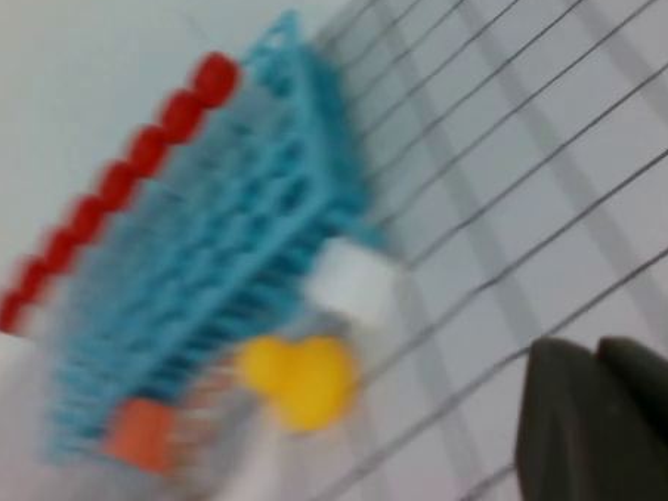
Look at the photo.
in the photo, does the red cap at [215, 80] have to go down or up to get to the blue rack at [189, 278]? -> down
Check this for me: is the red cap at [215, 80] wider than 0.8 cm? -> yes
